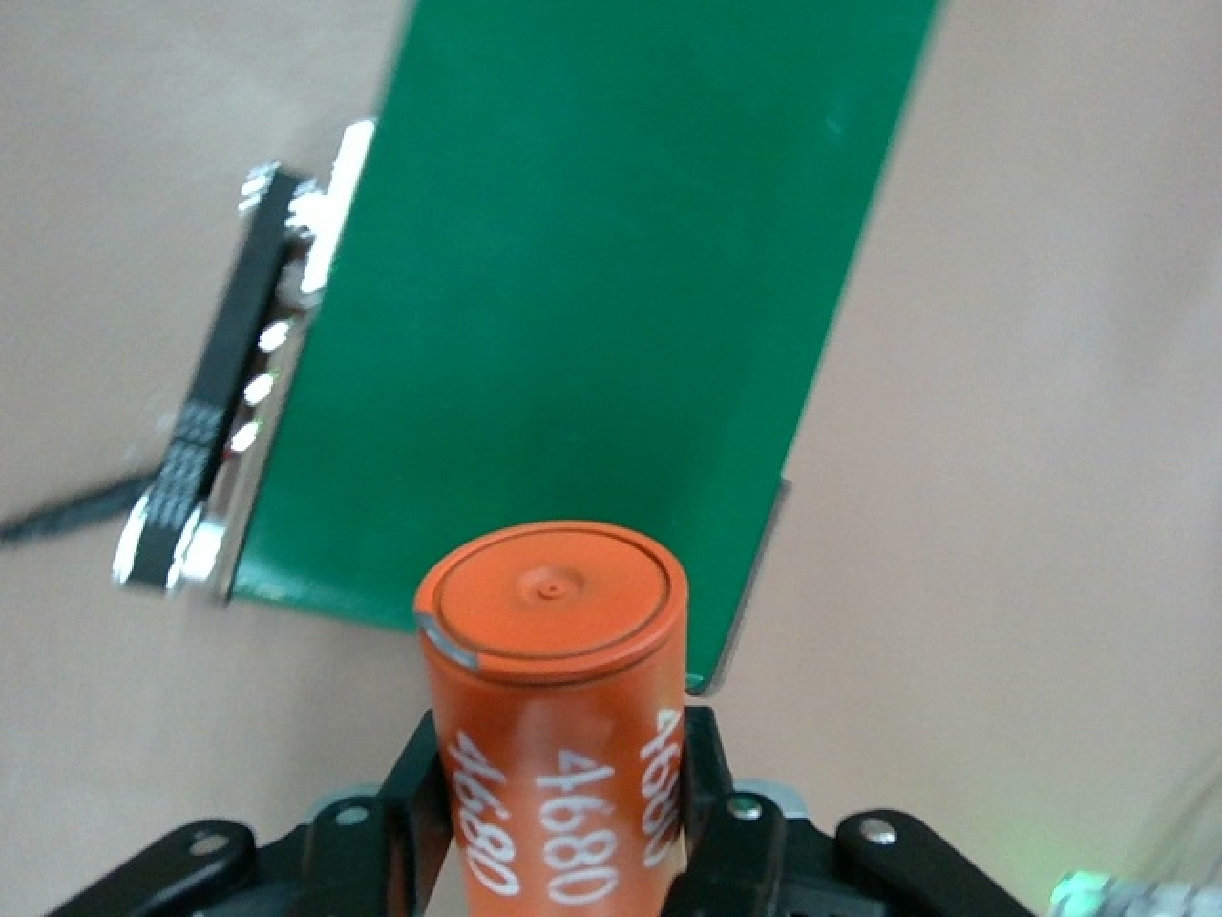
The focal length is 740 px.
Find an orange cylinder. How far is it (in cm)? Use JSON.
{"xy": [554, 621], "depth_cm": 12.0}
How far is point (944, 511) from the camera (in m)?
0.357
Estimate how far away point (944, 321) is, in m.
0.340
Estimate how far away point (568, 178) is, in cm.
20.6
